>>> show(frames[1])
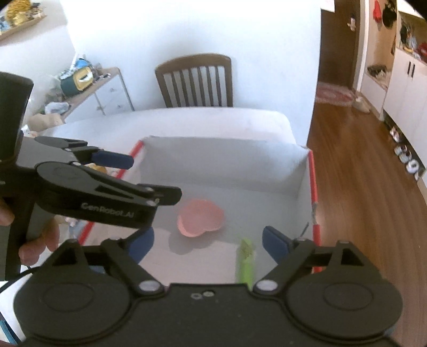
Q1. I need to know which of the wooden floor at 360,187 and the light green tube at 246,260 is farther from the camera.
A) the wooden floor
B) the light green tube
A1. A)

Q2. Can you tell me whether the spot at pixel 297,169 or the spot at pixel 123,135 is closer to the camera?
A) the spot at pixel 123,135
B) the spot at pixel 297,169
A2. B)

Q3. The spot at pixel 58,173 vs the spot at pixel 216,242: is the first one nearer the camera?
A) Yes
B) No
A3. A)

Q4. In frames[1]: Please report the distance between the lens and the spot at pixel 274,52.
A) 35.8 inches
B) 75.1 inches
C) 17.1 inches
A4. A)

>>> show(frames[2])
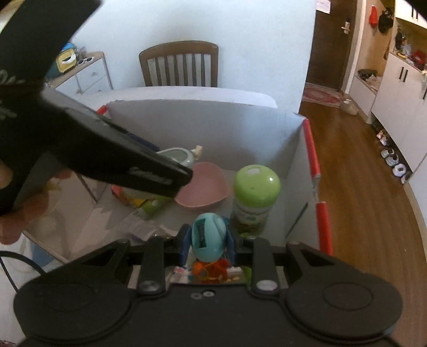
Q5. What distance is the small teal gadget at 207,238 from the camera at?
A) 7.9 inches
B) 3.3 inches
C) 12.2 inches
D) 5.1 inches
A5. D)

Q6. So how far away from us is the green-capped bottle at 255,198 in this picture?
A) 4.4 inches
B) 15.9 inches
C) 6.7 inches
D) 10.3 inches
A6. C)

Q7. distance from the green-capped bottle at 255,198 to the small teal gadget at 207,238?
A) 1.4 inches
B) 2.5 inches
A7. B)

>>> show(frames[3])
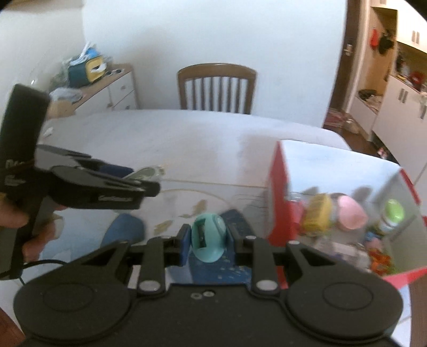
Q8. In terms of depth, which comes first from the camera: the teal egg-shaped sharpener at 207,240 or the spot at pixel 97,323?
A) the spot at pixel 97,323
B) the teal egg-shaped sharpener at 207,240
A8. A)

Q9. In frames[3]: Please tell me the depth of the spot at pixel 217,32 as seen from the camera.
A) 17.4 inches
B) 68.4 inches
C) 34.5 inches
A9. C)

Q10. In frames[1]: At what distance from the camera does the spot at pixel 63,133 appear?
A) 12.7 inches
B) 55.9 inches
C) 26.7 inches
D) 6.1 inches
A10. C)

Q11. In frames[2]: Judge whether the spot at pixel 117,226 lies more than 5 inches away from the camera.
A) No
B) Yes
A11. B)

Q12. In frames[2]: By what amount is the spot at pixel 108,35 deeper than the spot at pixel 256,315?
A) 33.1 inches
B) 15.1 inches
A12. A)

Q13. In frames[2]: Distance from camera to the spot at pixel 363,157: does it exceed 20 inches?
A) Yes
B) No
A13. A)

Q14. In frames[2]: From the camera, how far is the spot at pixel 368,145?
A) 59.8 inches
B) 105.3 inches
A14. A)

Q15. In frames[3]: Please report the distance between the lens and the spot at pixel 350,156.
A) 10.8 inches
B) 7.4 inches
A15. A)

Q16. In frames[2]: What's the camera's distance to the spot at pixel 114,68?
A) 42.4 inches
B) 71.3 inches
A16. A)

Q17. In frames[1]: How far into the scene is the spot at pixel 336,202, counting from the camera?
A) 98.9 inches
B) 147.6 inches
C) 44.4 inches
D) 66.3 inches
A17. C)

